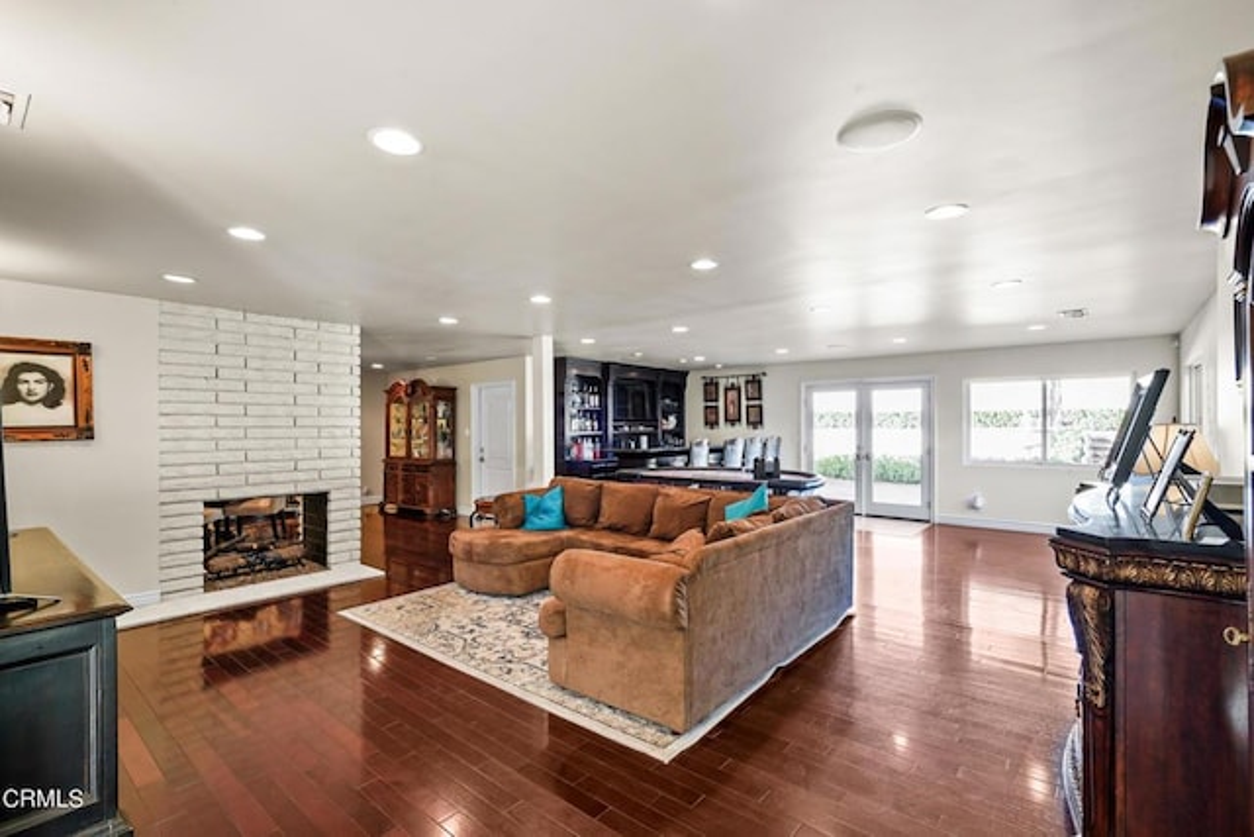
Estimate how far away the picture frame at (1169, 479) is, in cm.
182.5
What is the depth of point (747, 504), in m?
4.172
